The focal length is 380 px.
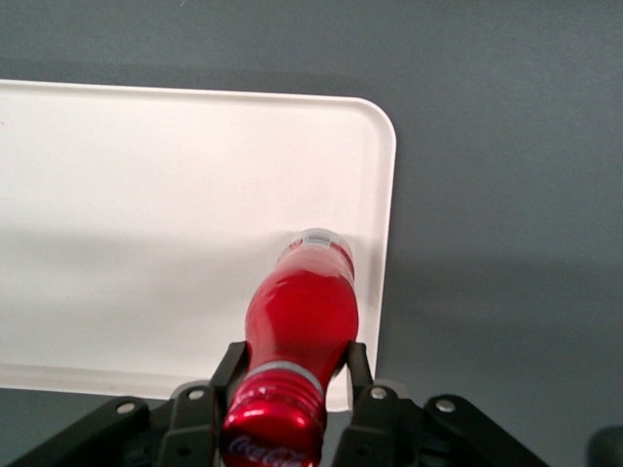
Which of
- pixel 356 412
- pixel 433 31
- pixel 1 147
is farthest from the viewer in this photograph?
pixel 1 147

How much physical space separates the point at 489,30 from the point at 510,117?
0.069 metres

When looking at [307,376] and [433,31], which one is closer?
[307,376]

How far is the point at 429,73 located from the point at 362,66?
2.10 inches

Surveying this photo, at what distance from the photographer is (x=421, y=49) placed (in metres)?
0.292

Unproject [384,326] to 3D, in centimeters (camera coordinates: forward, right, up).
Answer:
(33.5, 6.1, -8.3)

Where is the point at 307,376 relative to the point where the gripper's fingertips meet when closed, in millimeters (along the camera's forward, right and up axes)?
(-40, 7, 10)

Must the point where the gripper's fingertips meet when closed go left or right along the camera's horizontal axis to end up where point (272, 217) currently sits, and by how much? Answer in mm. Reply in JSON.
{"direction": "left", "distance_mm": 27}

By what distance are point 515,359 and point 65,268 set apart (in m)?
0.412

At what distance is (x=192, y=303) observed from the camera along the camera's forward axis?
1.091 ft

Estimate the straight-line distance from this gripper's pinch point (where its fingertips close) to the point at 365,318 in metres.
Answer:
0.184

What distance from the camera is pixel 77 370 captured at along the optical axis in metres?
0.346

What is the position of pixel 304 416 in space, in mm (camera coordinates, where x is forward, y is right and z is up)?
(101, -3, -50)

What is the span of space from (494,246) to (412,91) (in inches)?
5.81

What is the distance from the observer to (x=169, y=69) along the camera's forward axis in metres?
0.299

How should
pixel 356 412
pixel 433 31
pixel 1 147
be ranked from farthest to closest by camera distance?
pixel 1 147, pixel 433 31, pixel 356 412

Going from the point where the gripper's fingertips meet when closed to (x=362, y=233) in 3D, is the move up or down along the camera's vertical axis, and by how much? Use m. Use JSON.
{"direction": "up", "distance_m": 0.054}

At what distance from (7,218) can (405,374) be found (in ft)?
1.241

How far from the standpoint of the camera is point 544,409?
347 millimetres

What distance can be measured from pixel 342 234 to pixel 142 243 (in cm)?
17.3

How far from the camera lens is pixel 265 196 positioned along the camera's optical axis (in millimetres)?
314

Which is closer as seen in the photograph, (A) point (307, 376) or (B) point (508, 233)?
(A) point (307, 376)

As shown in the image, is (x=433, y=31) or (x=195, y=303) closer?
(x=433, y=31)

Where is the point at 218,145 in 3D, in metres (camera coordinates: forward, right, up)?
(0.308, -0.080, 0.073)

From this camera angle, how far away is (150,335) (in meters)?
0.339

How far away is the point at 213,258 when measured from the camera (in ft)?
1.066

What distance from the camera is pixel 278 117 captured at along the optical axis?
303mm
